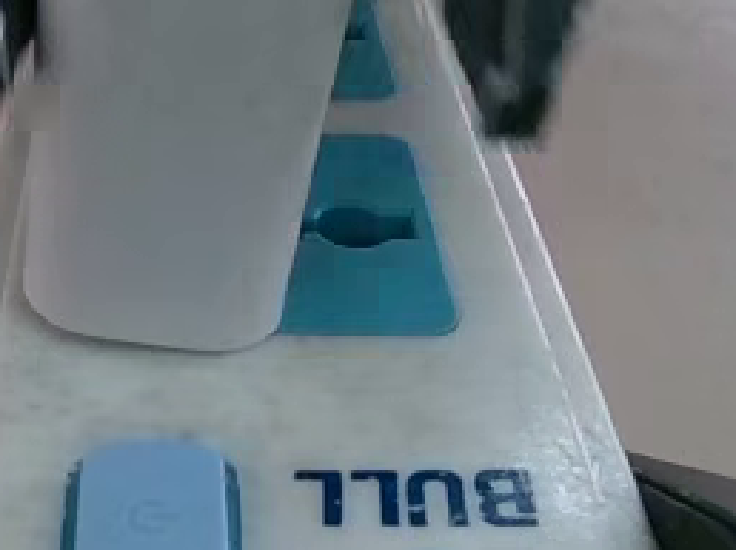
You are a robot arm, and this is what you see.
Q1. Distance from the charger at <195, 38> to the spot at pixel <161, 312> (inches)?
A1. Roughly 1.0 in.

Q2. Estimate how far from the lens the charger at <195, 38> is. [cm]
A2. The charger at <195, 38> sits about 8.2 cm away.

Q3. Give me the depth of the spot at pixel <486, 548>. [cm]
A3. Looks like 8.5 cm.

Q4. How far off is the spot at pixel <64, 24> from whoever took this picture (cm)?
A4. The camera is 8.2 cm from the spot at pixel <64, 24>.

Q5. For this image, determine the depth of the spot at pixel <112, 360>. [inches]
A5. I'd say 3.8 in.

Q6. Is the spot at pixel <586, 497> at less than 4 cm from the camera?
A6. No.

